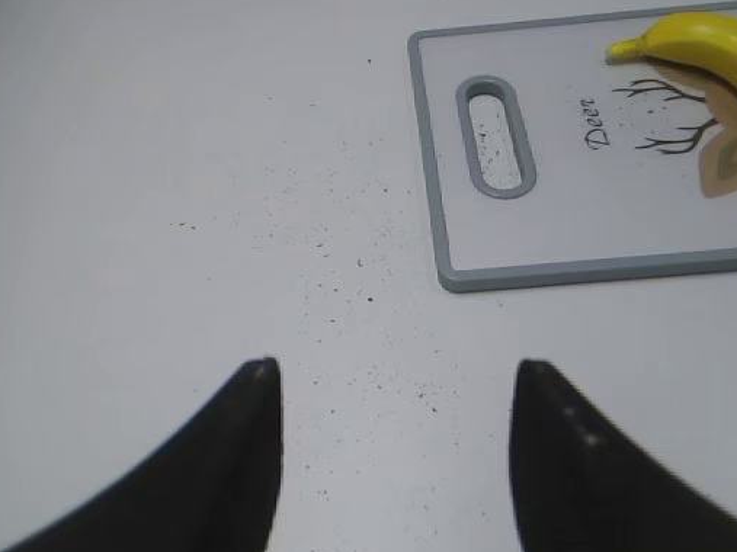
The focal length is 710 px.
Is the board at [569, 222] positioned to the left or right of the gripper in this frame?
Right, no doubt.
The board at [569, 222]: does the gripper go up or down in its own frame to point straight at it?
You'd move down.
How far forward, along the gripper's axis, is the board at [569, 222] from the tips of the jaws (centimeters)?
27.6cm from the fingertips.
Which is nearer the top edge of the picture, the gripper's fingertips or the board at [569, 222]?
The board at [569, 222] is nearer the top of the picture than the gripper's fingertips.
